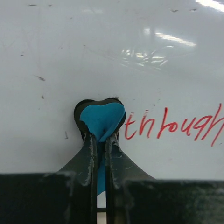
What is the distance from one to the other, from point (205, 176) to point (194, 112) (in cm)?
7.2

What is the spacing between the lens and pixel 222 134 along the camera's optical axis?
0.179m

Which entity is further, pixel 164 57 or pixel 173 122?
pixel 173 122

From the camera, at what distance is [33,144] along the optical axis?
154 mm

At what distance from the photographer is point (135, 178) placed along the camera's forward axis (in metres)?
0.073

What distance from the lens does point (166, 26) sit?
5.43 inches

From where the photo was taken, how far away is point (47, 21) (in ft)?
0.412

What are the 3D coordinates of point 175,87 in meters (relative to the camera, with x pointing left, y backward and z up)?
(-0.048, -0.155, 0.018)

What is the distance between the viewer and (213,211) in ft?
0.100

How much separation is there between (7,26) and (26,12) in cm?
1.5

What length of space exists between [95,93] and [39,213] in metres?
0.121

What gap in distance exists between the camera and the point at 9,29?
123mm

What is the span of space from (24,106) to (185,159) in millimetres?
142

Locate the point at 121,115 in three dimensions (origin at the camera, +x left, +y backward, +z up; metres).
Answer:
(-0.006, -0.135, -0.003)

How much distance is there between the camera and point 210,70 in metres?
0.154

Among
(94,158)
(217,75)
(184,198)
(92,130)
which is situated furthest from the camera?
(217,75)
